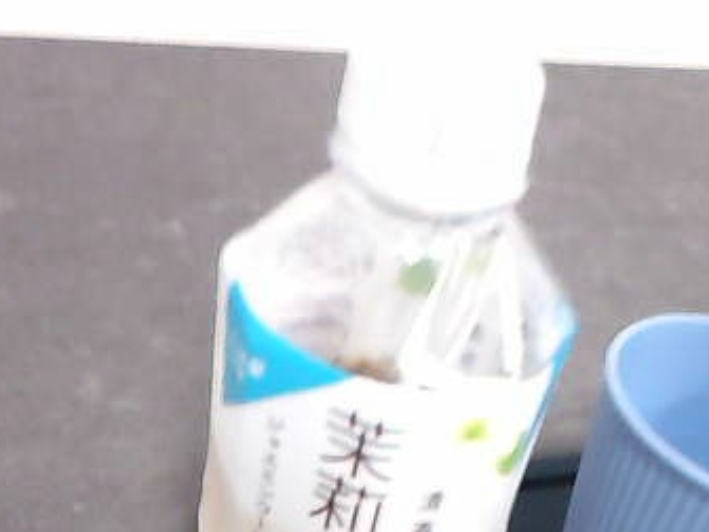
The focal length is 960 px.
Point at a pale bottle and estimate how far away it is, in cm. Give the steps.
Location: (372, 509)
Opposite edges: (209, 433), (529, 458)
Size in pixels = √((529 − 209)² + (458 − 433)²) = 321 px
Physical size ≈ 5.9 cm
Distance from the camera = focal length × physical size / size in pixels = 960 × 5.9 / 321 = 17.6 cm
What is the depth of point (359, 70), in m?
0.143
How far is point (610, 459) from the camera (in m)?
0.263
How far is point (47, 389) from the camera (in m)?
0.375
